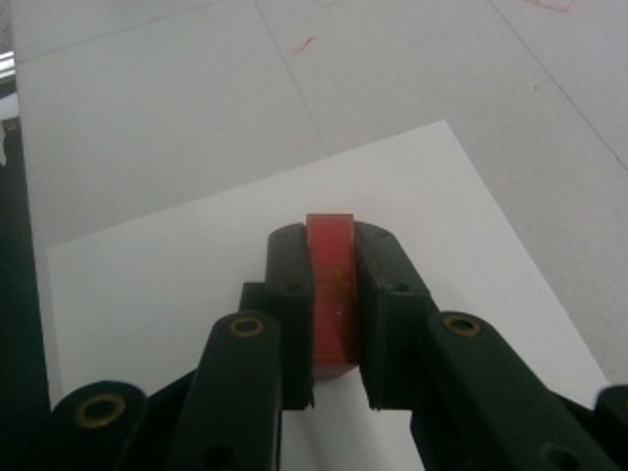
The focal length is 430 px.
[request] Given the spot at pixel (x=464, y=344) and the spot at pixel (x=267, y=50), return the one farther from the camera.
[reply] The spot at pixel (x=267, y=50)
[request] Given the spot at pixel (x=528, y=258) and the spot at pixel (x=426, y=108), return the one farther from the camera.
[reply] The spot at pixel (x=426, y=108)
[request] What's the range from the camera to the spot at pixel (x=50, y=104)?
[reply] 16.4 centimeters
